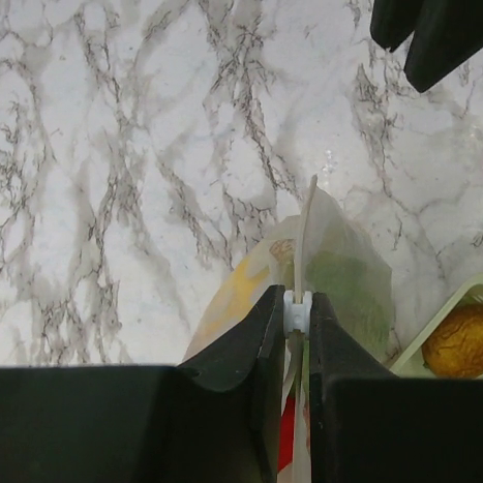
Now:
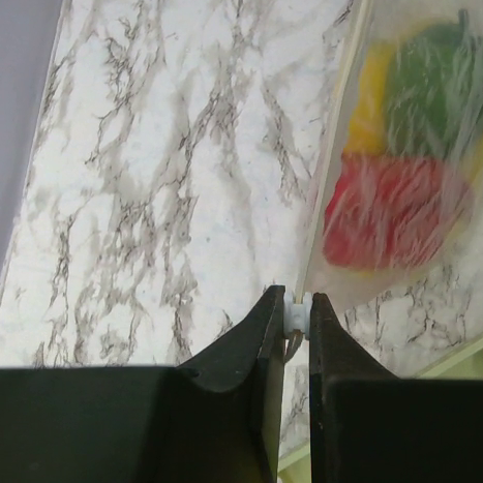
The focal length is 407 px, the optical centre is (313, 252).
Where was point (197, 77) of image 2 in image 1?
[90, 166]
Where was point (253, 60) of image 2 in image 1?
[142, 139]
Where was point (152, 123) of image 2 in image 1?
[55, 220]
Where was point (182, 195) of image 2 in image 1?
[103, 284]
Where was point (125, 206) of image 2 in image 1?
[46, 309]
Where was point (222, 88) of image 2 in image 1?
[119, 171]
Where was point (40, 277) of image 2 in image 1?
out of view
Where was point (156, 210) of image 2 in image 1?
[79, 305]
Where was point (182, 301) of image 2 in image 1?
hidden
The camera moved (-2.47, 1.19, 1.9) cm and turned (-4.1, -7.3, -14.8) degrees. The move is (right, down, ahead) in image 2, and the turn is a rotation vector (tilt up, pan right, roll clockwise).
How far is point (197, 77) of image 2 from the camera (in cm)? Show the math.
Match in image 1: (90, 166)
Lens distortion: small
Without the rotation = (90, 166) rotated by (4.1, 7.3, 14.8) degrees = (180, 95)
Shift in y = 95 - 77 = 18 px
Pixels from centre = 95 - 252 = -157 px
Depth = (focal length * move down - pixels from centre * move ahead) / shift = (407 * 1.19 - (-157) * 1.9) / 18 = (484.33 - (-298.3)) / 18 = 782.63 / 18 = 43.5 cm
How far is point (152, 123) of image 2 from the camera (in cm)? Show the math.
Match in image 1: (55, 220)
Lens distortion: small
Without the rotation = (55, 220) rotated by (4.1, 7.3, 14.8) degrees = (138, 139)
Shift in y = 139 - 123 = 16 px
Pixels from centre = 139 - 252 = -113 px
Depth = (focal length * move down - pixels from centre * move ahead) / shift = (407 * 1.19 - (-113) * 1.9) / 16 = (484.33 - (-214.7)) / 16 = 699.03 / 16 = 43.7 cm
